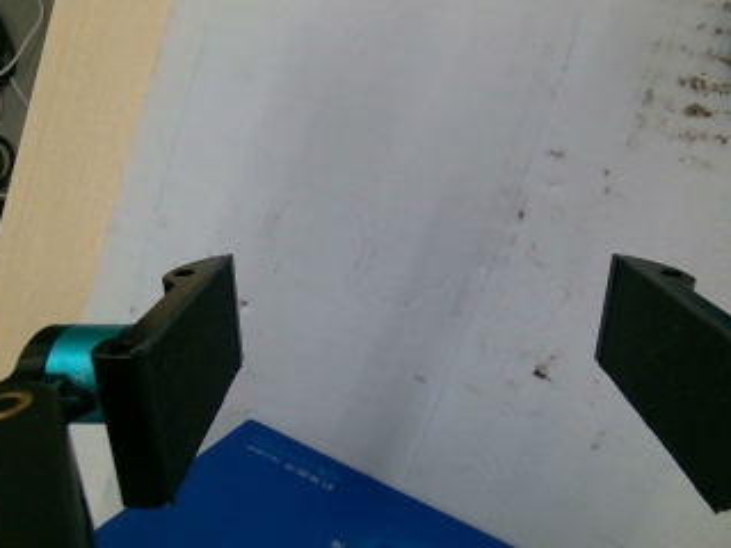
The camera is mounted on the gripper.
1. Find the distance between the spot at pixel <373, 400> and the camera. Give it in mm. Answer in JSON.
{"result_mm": 254}
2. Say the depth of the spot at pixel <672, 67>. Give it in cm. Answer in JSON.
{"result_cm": 21.3}
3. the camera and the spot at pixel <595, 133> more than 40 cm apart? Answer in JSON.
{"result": false}
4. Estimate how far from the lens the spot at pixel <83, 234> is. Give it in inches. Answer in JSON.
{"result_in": 12.1}
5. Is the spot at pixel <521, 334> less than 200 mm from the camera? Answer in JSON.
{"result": false}
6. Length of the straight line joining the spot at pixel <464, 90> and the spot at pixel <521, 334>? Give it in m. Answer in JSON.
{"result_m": 0.120}
